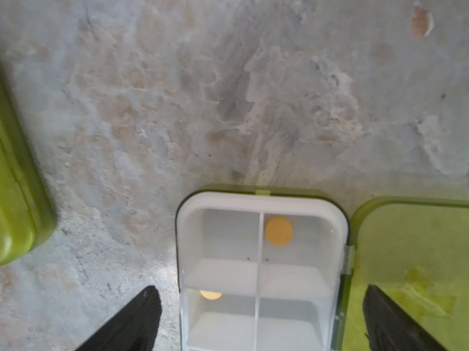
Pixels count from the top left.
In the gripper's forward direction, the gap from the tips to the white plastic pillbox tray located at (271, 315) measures 8 millimetres.
